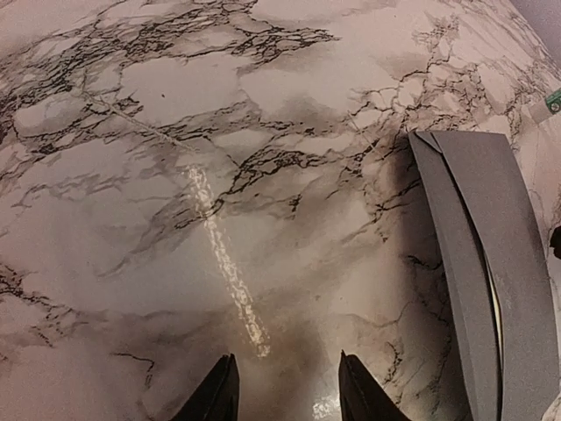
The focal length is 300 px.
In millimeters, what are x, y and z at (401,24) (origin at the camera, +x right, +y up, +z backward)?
(90, 149, -185)

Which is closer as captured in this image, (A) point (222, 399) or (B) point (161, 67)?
(A) point (222, 399)

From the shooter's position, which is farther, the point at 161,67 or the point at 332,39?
the point at 332,39

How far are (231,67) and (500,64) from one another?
11.20 inches

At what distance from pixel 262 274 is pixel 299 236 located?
0.84 inches

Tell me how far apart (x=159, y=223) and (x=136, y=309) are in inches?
1.31

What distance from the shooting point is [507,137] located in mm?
186

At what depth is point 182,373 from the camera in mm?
92

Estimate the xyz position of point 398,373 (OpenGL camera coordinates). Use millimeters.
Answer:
(50, -70, -113)

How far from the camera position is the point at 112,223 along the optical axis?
0.325ft

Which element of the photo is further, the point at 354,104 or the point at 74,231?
the point at 354,104

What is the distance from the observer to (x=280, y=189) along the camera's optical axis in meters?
0.121

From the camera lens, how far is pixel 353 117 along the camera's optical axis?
14.2 centimetres

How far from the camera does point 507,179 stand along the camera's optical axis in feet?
0.541

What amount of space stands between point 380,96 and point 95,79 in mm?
151

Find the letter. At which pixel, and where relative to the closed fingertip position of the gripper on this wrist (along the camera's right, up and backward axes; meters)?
(495, 318), offset (0.119, -0.005, -0.040)

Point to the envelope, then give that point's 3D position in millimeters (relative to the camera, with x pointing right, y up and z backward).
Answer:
(513, 246), at (144, -19, -149)

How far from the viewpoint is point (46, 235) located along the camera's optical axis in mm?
90

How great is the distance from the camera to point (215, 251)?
107 mm
